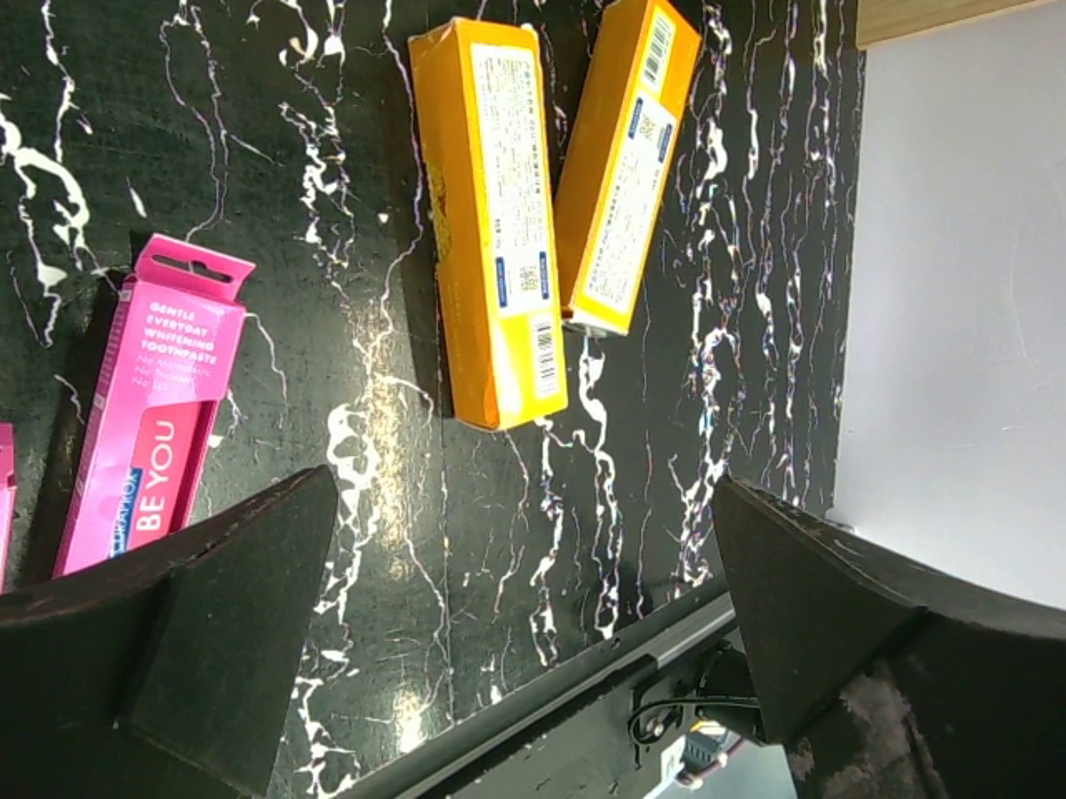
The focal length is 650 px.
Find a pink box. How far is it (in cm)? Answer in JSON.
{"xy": [179, 320], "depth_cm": 22.4}
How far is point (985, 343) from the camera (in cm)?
63.0
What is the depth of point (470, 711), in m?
0.389
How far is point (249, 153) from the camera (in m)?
0.262
